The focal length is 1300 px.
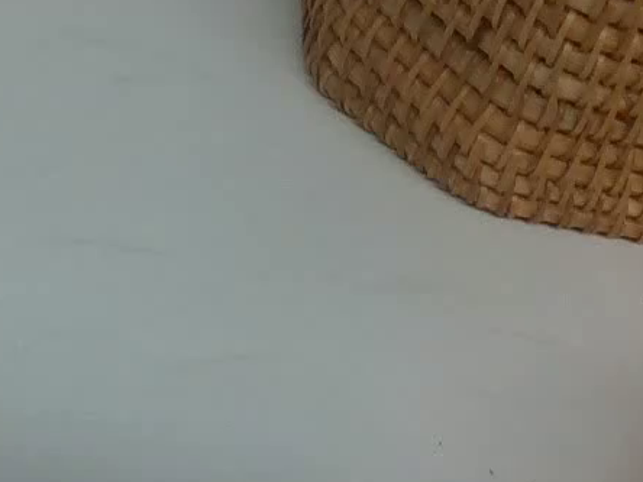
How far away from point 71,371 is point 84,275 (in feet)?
0.086

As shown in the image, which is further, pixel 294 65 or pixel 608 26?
pixel 294 65

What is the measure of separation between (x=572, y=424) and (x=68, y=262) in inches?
4.48

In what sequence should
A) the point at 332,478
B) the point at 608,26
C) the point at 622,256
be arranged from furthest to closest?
the point at 622,256 > the point at 608,26 > the point at 332,478

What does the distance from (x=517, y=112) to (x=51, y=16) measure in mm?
119

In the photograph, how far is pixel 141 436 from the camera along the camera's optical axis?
24.7cm

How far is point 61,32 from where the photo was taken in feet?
1.073

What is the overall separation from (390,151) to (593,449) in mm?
93

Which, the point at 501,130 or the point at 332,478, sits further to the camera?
the point at 501,130

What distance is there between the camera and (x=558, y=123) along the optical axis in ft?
1.016

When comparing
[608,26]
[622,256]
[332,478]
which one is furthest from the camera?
[622,256]

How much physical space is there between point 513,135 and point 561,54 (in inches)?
0.91

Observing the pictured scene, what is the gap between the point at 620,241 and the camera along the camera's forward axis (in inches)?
13.42

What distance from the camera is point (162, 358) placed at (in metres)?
0.262

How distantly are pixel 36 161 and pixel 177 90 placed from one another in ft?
0.161

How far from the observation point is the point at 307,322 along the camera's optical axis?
11.16 inches

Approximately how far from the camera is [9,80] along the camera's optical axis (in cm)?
30.7

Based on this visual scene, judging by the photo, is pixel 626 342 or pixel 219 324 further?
pixel 626 342

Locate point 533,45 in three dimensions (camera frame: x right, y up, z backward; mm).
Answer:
(47, 43, -299)

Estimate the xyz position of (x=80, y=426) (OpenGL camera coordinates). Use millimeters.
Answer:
(-45, -35, -243)

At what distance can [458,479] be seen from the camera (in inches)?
10.49

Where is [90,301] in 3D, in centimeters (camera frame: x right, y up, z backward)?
(-4.8, -1.3, -26.6)

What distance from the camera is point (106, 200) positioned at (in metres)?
0.289
